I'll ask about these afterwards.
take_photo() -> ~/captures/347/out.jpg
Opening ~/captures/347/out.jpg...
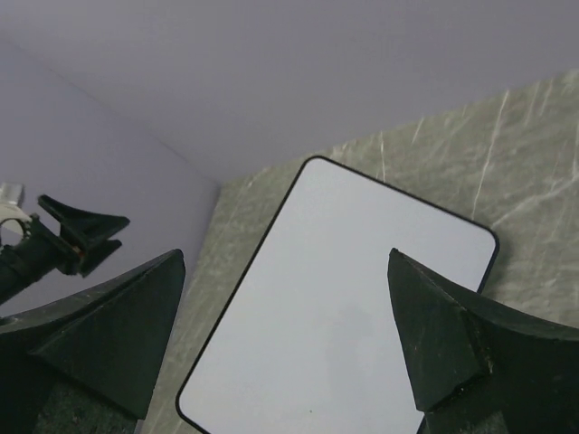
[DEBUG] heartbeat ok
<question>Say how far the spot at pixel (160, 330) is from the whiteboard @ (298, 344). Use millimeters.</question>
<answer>They're about 398 mm apart.</answer>
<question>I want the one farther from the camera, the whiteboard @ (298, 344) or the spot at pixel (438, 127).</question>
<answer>It would be the spot at pixel (438, 127).</answer>
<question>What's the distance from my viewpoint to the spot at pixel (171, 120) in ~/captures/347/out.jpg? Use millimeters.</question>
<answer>Maybe 899 mm.</answer>
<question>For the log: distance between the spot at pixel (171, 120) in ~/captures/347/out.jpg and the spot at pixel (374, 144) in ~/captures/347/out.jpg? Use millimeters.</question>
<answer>Just about 514 mm.</answer>
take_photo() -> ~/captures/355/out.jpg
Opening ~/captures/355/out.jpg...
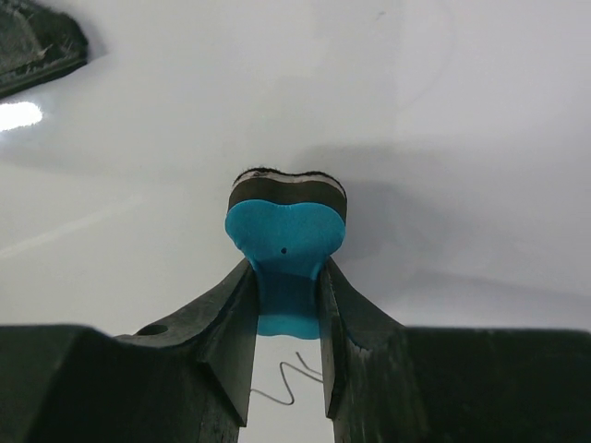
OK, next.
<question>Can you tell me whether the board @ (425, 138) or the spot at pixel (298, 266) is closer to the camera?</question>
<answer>The spot at pixel (298, 266) is closer to the camera.</answer>
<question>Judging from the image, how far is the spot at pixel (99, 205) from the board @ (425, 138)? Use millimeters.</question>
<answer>I get 156 mm.</answer>
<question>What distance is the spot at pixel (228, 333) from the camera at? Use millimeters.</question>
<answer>Estimated at 82 mm.</answer>
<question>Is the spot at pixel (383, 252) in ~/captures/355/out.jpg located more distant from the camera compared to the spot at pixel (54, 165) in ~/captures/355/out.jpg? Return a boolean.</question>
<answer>False</answer>
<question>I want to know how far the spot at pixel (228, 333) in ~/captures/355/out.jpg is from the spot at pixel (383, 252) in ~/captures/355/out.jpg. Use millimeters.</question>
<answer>89 mm</answer>
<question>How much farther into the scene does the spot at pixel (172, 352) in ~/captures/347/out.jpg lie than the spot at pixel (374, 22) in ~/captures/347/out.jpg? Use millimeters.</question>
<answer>Something like 315 mm.</answer>
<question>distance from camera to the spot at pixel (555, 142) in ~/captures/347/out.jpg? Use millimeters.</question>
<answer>Depth: 520 mm.</answer>
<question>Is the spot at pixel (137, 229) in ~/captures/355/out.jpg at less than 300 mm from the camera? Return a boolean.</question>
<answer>True</answer>
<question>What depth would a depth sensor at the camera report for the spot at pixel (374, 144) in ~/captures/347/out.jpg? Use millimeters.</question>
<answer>762 mm or so.</answer>
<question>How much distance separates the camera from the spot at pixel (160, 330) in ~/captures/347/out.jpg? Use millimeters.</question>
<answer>125 mm, roughly.</answer>
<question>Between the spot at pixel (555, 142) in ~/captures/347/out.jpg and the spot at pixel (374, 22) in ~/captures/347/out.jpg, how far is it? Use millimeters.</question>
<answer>About 329 mm.</answer>
